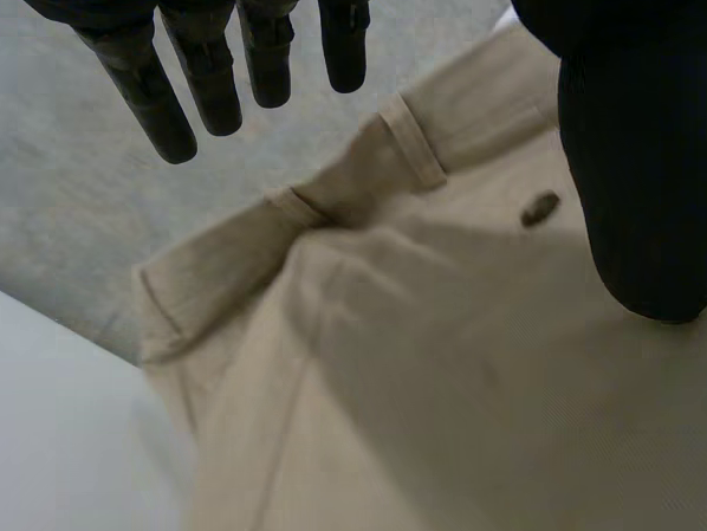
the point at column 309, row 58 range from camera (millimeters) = 475
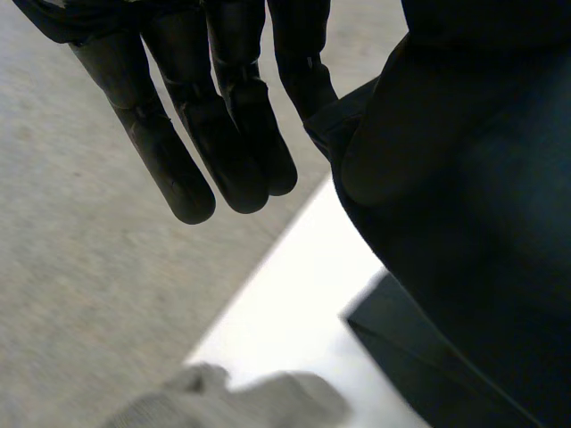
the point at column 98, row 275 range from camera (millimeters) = 533
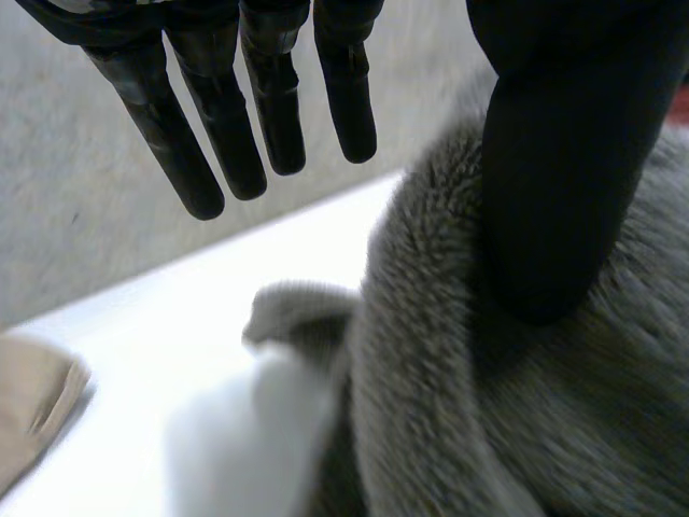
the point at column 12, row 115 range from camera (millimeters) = 480
